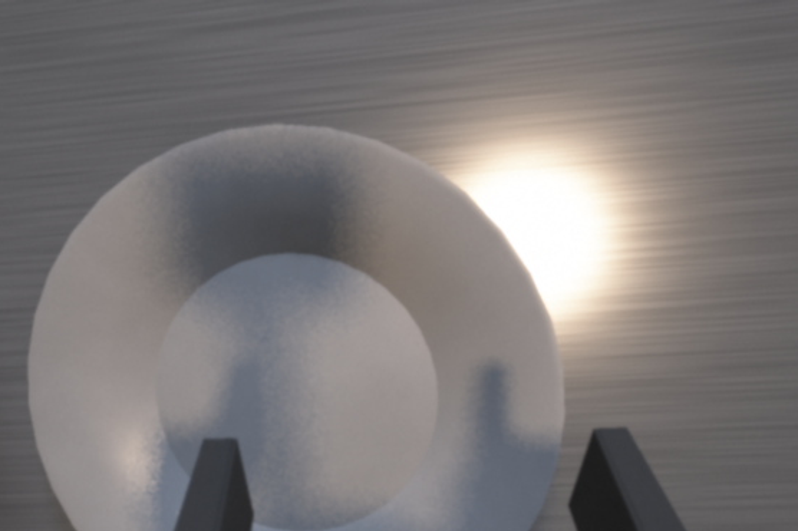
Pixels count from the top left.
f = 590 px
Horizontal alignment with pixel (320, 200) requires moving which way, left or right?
left

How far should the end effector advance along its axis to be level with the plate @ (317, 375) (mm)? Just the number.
71

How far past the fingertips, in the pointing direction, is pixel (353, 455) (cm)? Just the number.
5.6

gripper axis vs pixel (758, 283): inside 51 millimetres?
no

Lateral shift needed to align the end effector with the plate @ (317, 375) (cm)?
2.3 left

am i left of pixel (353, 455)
no

